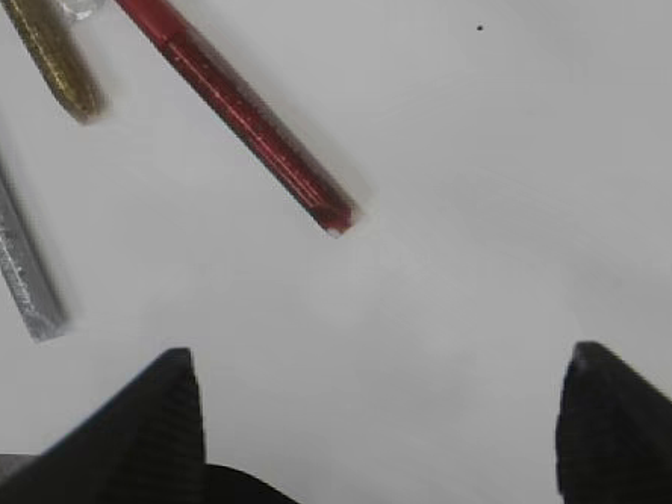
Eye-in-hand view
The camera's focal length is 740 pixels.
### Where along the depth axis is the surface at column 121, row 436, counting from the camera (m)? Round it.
Around 0.09 meters.

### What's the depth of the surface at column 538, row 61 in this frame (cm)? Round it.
It's 26 centimeters away.

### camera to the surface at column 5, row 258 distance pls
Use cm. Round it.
Close to 32 centimeters.

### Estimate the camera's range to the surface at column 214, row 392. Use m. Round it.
0.34 meters from the camera.

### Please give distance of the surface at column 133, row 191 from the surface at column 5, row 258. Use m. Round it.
Around 0.06 meters.

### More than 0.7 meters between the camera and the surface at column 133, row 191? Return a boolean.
False

